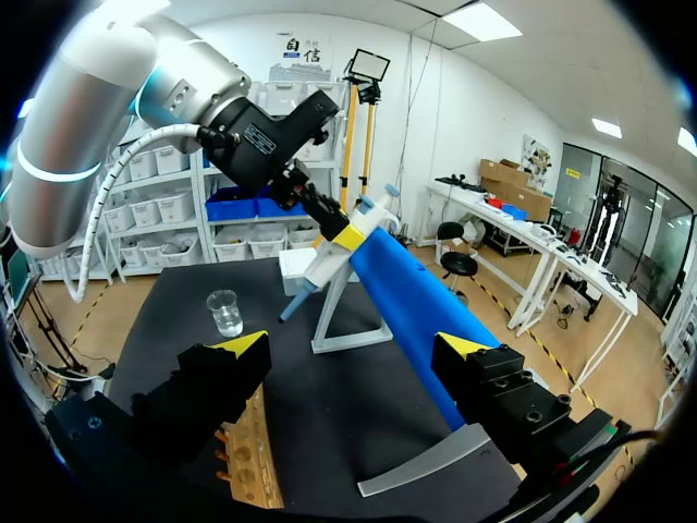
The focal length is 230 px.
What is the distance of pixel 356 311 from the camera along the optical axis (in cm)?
53.0

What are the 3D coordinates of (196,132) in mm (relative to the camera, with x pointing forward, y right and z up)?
(121, -114, 88)

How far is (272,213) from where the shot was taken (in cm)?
167.5

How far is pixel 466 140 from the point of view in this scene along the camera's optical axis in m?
2.53

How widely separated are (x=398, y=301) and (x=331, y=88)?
1769mm

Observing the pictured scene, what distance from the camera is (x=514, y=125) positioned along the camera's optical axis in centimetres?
261.0

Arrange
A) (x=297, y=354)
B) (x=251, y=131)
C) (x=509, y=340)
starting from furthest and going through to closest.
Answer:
(x=509, y=340) → (x=297, y=354) → (x=251, y=131)

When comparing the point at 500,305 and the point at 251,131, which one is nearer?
the point at 251,131

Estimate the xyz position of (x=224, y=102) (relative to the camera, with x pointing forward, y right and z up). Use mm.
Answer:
(138, -107, 126)

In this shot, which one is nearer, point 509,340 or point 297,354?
point 297,354

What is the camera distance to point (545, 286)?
118.2 centimetres

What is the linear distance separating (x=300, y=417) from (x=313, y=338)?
0.18m

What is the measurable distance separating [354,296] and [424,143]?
2455mm

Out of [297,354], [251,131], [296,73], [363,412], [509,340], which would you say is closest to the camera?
[251,131]

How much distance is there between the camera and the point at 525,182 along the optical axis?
280.3cm

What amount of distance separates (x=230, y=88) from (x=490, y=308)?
84.70 inches

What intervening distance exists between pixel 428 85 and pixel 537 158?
2761 millimetres

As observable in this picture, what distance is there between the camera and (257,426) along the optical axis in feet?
0.73

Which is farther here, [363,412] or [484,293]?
[484,293]

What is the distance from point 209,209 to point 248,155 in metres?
1.71

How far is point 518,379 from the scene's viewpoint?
0.06m

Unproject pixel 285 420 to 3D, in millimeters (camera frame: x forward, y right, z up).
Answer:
(280, -105, -259)

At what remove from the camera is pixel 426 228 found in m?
2.87
